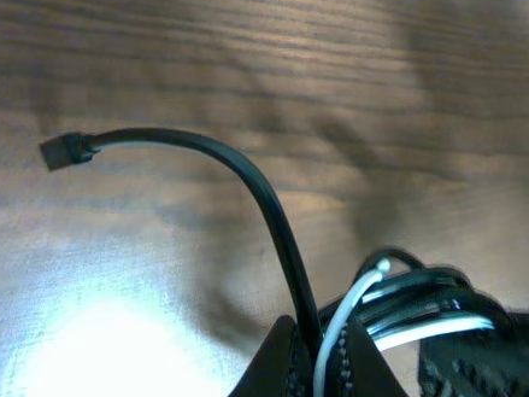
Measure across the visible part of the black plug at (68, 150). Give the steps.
True span ≈ 1.1 cm
Edges: (63, 136), (73, 164)
Span in pixels = sqrt((73 - 63)^2 + (164 - 136)^2) = 30 px
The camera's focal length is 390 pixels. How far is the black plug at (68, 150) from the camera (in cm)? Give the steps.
Depth = focal length * true span / span in pixels = 390 * 1.1 / 30 = 14.3 cm
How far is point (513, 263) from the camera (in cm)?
32.0
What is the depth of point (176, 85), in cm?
17.4
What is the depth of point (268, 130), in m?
0.198
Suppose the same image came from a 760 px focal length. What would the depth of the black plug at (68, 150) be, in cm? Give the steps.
Depth = focal length * true span / span in pixels = 760 * 1.1 / 30 = 27.9 cm
